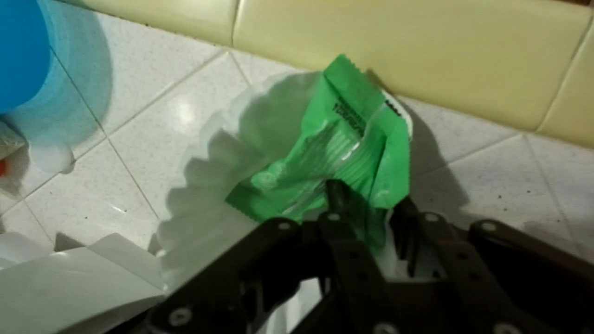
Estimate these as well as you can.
Query: Depth to the spot at pixel (239, 75), please. Reply in plain English.
Result: The spot at pixel (239, 75) has a depth from the camera of 19 centimeters.
Query: Distance of the wrapper located at (343, 135) from camera < 20 centimeters?
Result: yep
Query: Tell me: the spot at pixel (460, 226) or the spot at pixel (371, 108), which is nearer the camera? Reply in plain English.
Result: Between the spot at pixel (460, 226) and the spot at pixel (371, 108), the one closer to the camera is the spot at pixel (371, 108).
